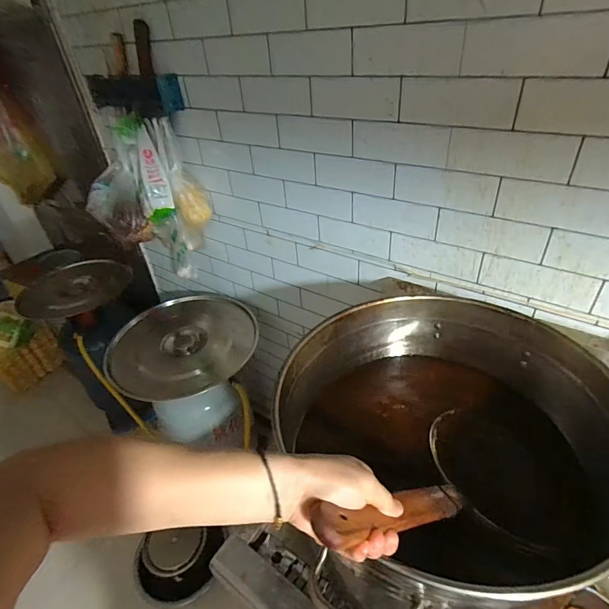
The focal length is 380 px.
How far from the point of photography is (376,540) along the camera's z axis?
293 millimetres

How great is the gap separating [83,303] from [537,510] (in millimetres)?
1293

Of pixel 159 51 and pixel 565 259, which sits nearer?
pixel 565 259

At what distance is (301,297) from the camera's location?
1139mm

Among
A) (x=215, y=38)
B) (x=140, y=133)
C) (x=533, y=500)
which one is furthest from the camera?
(x=140, y=133)

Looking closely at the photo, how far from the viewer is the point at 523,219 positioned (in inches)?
26.27

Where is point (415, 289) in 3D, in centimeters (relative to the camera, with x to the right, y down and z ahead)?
(24.9, -3.5, 86.1)

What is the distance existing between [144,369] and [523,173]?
1.030 metres

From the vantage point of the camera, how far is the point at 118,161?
1167 millimetres

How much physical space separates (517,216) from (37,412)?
1.546 metres

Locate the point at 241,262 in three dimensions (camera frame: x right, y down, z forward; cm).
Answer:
(-20.1, -13.4, 122.1)

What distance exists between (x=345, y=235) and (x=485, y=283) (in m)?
0.327

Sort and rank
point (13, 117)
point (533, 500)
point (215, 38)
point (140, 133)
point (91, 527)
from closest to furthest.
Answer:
point (91, 527)
point (533, 500)
point (215, 38)
point (140, 133)
point (13, 117)

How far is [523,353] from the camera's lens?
63.6 cm

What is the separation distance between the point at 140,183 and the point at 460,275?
94.3 centimetres

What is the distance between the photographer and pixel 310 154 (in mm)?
858

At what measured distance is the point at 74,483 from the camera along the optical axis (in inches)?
10.65

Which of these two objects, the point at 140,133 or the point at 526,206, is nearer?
the point at 526,206

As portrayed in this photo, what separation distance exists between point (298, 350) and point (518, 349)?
368 mm

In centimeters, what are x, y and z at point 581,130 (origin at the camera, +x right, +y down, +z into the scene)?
(40.5, -25.4, 55.9)

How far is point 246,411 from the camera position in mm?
1120

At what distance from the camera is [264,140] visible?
0.907 m

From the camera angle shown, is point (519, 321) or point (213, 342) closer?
point (519, 321)
